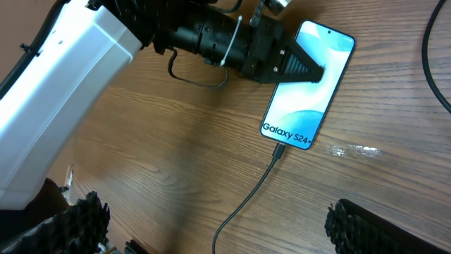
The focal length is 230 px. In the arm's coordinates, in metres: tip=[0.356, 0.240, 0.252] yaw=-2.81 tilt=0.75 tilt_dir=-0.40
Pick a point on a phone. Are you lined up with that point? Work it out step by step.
Phone: pixel (301, 99)
Spot straight below the gripper: (334, 160)
Offset right in the picture ≈ -0.041 m
Offset up in the picture ≈ 0.085 m
Picture right, in the arm's axes = (cos(yaw), sin(yaw)) = (cos(-2.81), sin(-2.81)) = (-0.946, -0.326)
Picture up, in the arm's axes = (-sin(yaw), cos(yaw)) = (0.326, -0.946)
Move = offset right · picture right + offset up · picture up = -0.041 · (-0.946, -0.326) + 0.085 · (0.326, -0.946) = (0.066, -0.067) m
Goal = tip + move = (0.356, 0.240) + (0.066, -0.067) = (0.422, 0.173) m
Length of the move = √(0.066² + (-0.067)²) = 0.094 m
Lined up (within 0.02 m)? 0.094 ≥ 0.02, so no
